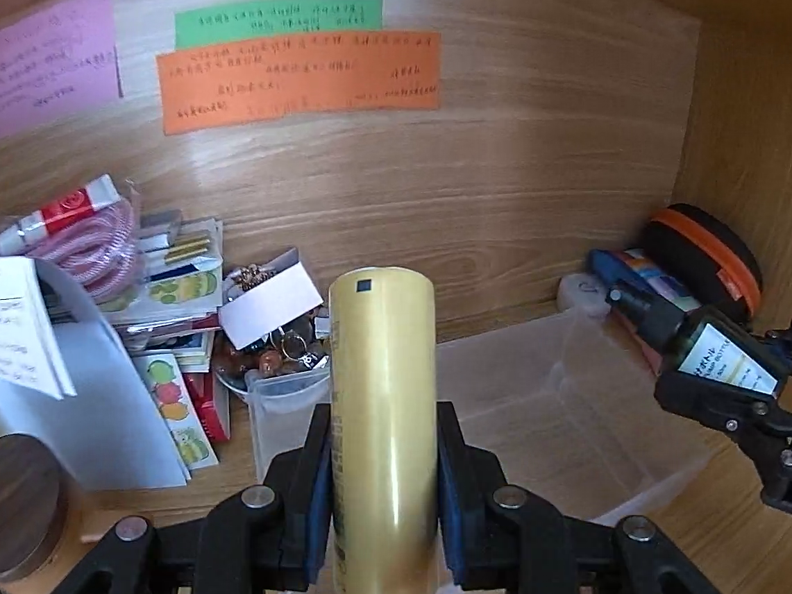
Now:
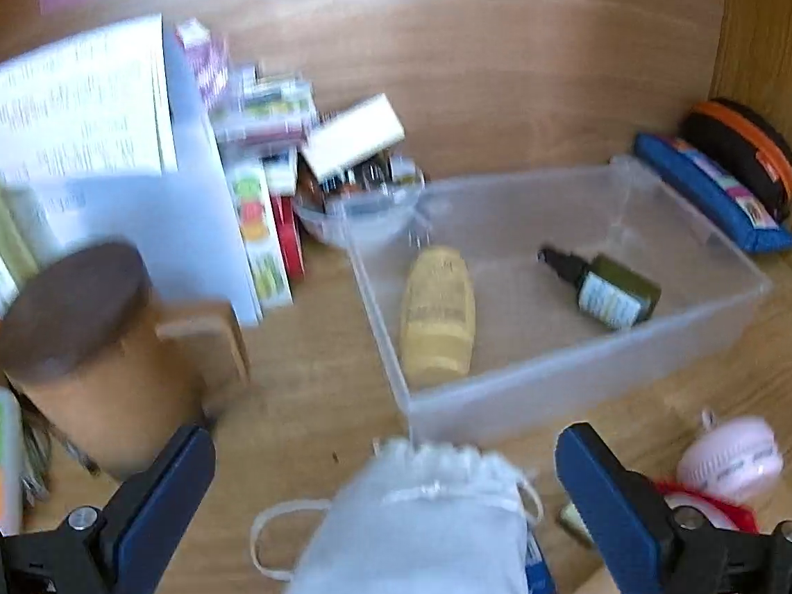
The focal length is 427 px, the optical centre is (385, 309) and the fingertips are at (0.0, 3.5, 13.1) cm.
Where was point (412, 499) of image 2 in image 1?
out of view
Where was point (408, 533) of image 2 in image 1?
out of view
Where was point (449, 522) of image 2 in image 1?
out of view
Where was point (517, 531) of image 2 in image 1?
out of view
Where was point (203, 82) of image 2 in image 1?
[110, 263]
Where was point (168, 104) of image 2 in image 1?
[54, 336]
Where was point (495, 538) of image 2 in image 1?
out of view
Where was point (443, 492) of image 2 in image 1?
out of view
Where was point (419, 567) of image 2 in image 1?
out of view
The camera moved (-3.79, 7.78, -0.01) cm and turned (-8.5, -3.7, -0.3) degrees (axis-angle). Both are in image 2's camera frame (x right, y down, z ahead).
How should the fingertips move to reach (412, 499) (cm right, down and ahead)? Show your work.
Match in image 1: out of view, so can't triangulate
Estimated depth ≈ 16.2 cm
Right of the camera ≈ 1.1 cm
Down from the camera ≈ 7.7 cm
From the fingertips = (right, down, depth) − fingertips = (1.1, 7.7, 16.2) − (0.0, 3.5, 13.1) = (1.1, 4.2, 3.1) cm
Between the fingers? no
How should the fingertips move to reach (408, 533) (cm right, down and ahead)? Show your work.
Match in image 1: out of view, so can't triangulate
Estimated depth ≈ 15.3 cm
Right of the camera ≈ 0.9 cm
Down from the camera ≈ 8.9 cm
From the fingertips = (right, down, depth) − fingertips = (0.9, 8.9, 15.3) − (0.0, 3.5, 13.1) = (0.9, 5.4, 2.2) cm
Between the fingers? no
